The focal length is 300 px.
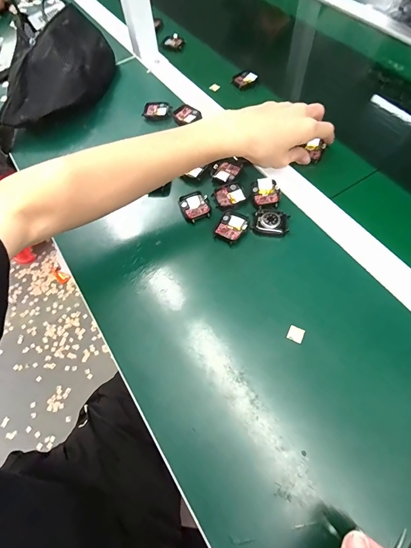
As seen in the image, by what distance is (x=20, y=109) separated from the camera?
493mm

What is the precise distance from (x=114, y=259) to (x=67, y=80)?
12.79 inches

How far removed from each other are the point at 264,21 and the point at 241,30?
13.9cm

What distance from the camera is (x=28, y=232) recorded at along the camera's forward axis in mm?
300

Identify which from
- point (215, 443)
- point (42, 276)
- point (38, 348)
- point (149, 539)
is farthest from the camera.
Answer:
point (42, 276)

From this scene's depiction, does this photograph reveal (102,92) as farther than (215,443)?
Yes

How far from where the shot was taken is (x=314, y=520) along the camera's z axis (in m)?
0.260

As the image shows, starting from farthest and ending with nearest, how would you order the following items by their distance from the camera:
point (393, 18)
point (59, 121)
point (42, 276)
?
1. point (42, 276)
2. point (393, 18)
3. point (59, 121)

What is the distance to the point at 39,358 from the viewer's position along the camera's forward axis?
109.5 cm

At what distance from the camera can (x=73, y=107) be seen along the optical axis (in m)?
0.505

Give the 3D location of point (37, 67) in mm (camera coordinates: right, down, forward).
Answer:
(-268, -331, 487)

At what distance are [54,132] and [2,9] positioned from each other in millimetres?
486

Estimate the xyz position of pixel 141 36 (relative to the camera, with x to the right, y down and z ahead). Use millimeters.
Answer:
(-119, -445, 571)

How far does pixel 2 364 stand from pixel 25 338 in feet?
0.353

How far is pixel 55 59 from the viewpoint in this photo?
1.668ft

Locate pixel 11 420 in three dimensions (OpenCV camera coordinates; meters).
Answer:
(-0.634, 0.481, 0.998)

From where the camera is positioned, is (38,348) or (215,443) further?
(38,348)

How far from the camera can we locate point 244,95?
55.3 cm

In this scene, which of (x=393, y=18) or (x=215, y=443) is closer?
(x=215, y=443)

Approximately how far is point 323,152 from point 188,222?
232 millimetres

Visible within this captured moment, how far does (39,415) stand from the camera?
3.279 feet

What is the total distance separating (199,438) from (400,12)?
2.749ft

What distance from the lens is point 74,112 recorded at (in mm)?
515
